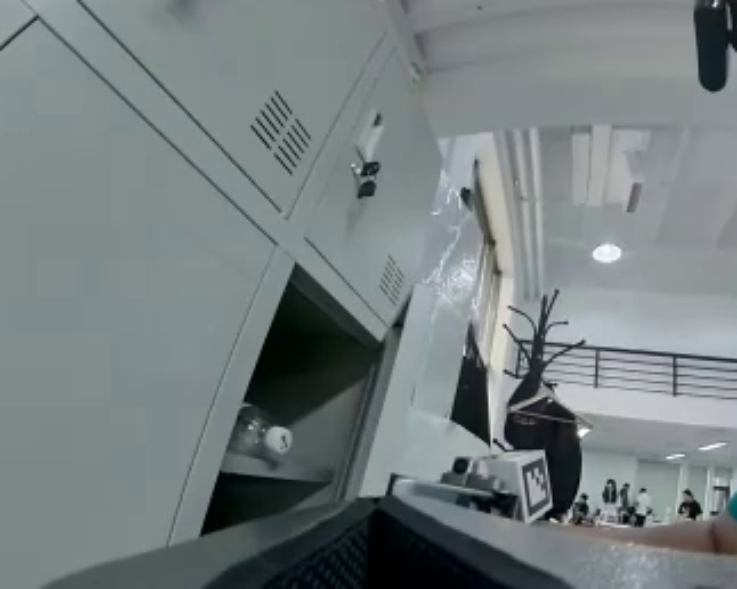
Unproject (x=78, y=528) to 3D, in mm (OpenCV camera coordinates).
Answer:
(-194, 150, 157)

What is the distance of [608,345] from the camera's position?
508.7cm

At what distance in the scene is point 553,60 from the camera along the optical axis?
4.120 ft

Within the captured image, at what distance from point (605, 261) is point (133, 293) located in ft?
21.075

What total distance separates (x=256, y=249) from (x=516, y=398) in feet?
3.865

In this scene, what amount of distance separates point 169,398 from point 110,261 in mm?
108

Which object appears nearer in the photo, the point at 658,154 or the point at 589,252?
the point at 658,154

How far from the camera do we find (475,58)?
142.2cm

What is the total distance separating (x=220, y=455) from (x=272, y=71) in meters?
0.366

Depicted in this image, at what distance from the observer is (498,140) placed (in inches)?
156.58

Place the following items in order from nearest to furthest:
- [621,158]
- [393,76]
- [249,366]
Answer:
[249,366] → [393,76] → [621,158]

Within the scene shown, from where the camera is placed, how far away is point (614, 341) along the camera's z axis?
16.468 feet

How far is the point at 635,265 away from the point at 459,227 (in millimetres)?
5665

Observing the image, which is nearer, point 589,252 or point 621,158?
point 621,158

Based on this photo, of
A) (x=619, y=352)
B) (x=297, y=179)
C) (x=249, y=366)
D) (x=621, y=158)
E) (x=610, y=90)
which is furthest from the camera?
(x=619, y=352)

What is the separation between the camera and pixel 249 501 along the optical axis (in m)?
0.538

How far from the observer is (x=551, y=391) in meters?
1.229

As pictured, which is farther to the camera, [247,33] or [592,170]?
[592,170]

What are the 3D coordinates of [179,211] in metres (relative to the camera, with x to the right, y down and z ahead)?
(-0.141, -0.064, 0.238)

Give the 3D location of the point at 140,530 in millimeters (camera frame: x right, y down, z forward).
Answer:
(-173, 174, 195)

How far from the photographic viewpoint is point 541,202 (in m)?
4.793

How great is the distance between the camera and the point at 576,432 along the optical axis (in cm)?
115.3

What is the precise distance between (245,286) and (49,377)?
170 mm
